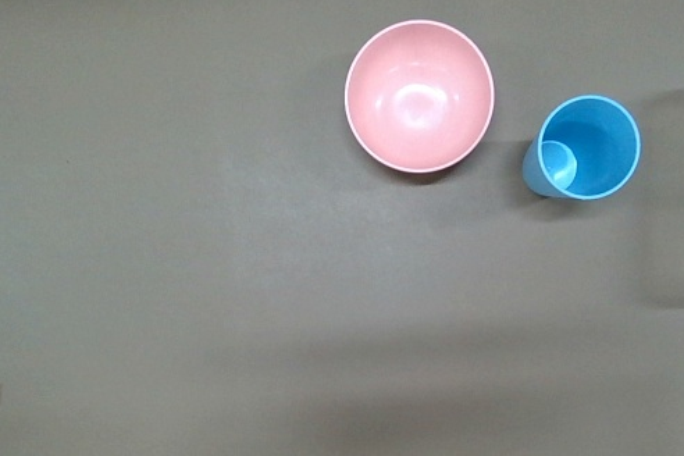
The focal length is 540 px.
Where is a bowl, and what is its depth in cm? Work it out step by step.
Pixel: (420, 81)
Endpoints: (419, 20), (419, 171)
Size in the image = 171 - 20 = 151 px
True size ≈ 13.4 cm
Depth = focal length × true size / size in the image = 540 × 13.4 / 151 = 47.9 cm
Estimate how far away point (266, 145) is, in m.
0.547
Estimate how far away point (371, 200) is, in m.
0.549
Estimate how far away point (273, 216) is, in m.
0.552
